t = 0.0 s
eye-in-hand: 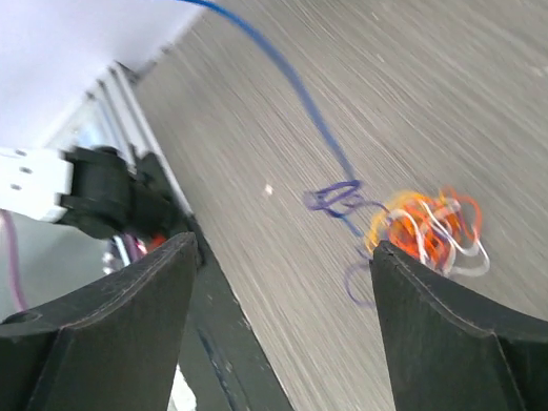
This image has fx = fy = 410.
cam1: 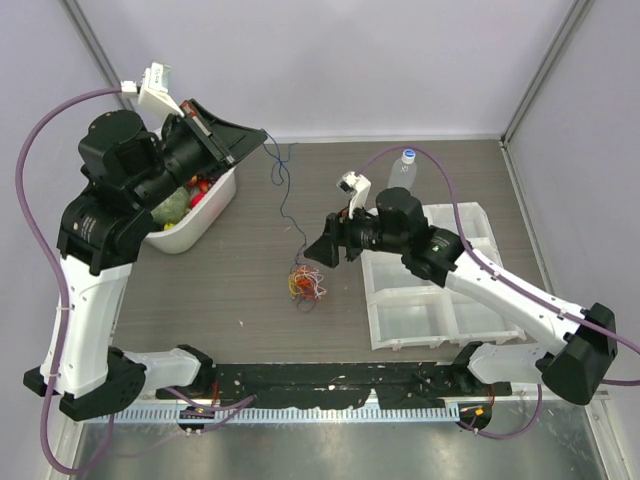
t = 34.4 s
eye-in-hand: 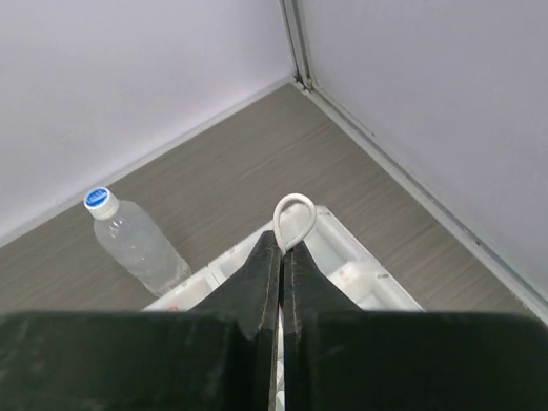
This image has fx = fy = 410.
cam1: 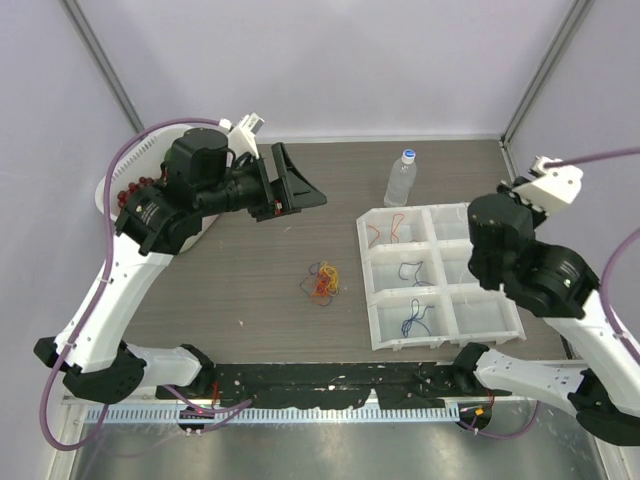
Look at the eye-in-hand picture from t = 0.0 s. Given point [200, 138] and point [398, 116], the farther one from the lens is point [200, 138].
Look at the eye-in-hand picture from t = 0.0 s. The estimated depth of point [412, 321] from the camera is 10 cm.
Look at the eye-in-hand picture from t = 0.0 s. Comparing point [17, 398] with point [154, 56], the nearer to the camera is point [17, 398].
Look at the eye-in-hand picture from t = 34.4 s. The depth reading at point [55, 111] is 65 cm.
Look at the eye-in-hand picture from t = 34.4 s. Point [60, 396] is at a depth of 3 cm.
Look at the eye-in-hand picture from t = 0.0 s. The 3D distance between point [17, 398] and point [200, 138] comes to 51 cm.
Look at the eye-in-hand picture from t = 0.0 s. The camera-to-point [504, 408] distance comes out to 6 cm.
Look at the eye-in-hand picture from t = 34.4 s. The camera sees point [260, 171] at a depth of 69 cm.
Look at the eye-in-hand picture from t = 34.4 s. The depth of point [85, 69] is 63 cm.
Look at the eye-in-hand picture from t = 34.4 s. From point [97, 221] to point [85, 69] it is 29 cm.
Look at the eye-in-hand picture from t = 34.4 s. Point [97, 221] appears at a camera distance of 47 cm.
